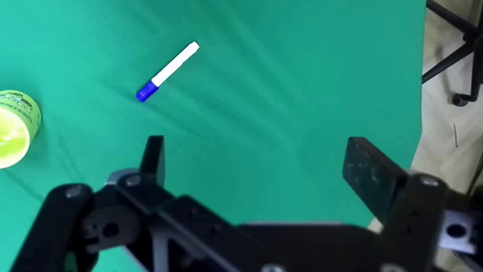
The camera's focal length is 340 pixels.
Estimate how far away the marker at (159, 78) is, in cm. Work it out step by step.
True size ~ 13.2 cm
Opposite edges: (138, 99), (196, 42)
Size in pixels = sqrt((196 - 138)**2 + (99 - 42)**2) = 81 px
Distance = focal length * true size / size in pixels = 340 * 13.2 / 81 = 55.4 cm
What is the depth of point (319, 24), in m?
0.603
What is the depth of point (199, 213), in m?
0.092
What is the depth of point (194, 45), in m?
0.552
